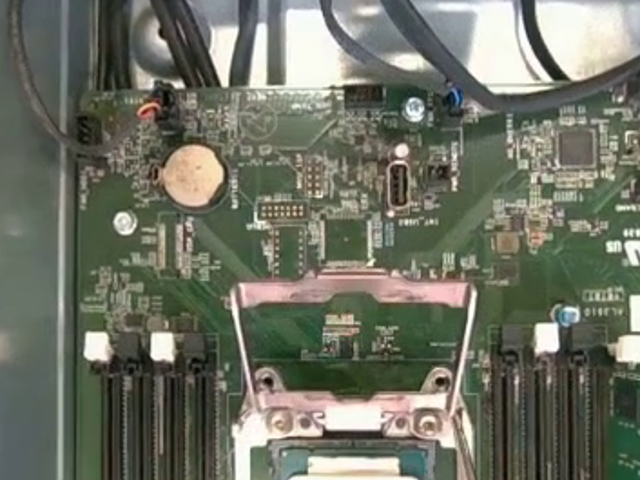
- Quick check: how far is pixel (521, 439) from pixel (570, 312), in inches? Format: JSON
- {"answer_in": 1.7}
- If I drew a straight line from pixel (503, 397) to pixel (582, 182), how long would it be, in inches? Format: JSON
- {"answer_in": 2.9}
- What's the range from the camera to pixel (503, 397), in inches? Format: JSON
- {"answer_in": 8.8}
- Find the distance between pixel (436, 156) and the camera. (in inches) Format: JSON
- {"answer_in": 9.2}
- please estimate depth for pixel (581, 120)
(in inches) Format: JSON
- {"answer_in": 9.2}
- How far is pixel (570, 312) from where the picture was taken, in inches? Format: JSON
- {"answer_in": 8.7}
